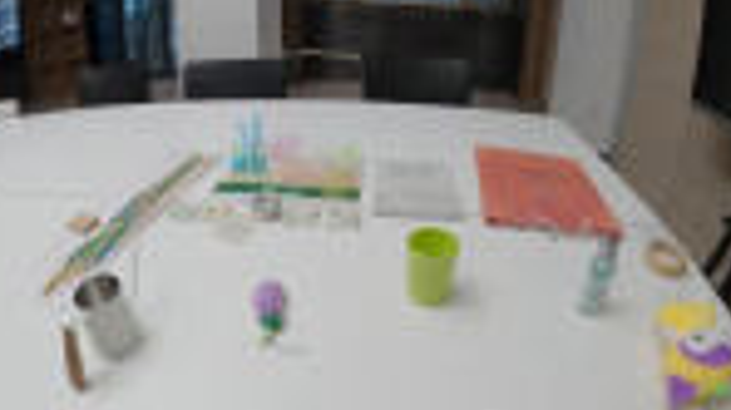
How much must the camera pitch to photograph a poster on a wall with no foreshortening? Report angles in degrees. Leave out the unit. 29
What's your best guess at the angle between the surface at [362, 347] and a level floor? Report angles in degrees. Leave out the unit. 0
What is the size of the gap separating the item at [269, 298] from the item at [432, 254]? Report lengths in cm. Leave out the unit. 16.4
